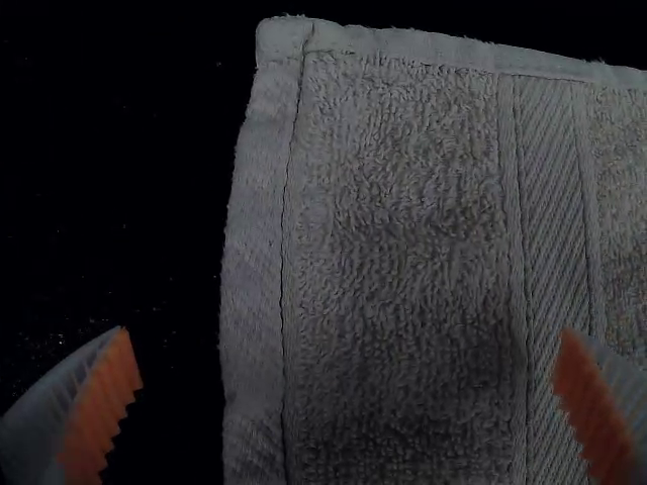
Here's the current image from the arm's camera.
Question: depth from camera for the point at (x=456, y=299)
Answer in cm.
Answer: The depth is 11.9 centimeters.

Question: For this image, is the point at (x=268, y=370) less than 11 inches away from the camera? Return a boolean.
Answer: true

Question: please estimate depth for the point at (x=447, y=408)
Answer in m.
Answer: Depth: 0.115 meters.

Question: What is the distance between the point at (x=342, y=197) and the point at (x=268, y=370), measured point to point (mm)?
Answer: About 39 millimeters, straight-line.

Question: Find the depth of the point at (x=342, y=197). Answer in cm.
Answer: Depth: 11.8 centimeters.

